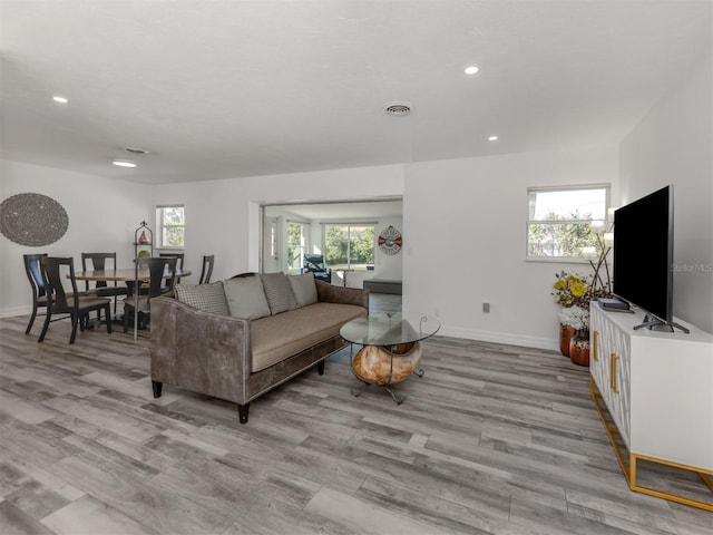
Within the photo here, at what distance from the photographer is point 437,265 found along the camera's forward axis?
4832mm

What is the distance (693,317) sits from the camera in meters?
2.18

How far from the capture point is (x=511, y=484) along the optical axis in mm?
1817

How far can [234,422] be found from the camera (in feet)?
7.94

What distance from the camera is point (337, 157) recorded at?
4.72 m

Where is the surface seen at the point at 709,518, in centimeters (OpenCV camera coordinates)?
(160, 114, 159)

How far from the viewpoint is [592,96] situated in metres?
2.71

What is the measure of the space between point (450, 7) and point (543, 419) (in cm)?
263

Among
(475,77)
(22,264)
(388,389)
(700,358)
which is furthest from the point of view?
(22,264)

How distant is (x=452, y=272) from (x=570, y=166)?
1842 millimetres

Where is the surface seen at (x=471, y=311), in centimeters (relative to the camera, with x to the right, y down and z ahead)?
(153, 58, 466)

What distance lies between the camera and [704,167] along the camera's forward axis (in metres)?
2.09

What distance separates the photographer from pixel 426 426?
2391 millimetres

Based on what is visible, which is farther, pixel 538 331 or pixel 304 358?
pixel 538 331

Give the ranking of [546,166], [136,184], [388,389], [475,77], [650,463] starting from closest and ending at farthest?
[650,463]
[475,77]
[388,389]
[546,166]
[136,184]

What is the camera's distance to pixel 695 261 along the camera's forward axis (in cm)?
217

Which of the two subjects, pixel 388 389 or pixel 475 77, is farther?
pixel 388 389

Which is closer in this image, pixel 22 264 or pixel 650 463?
pixel 650 463

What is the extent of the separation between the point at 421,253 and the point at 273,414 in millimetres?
3087

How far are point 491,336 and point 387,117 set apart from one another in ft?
9.84

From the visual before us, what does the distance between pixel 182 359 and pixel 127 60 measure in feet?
6.73

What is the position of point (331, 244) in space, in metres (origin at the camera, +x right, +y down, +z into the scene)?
(-0.71, -0.65, 9.98)

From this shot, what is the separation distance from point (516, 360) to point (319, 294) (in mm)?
2348
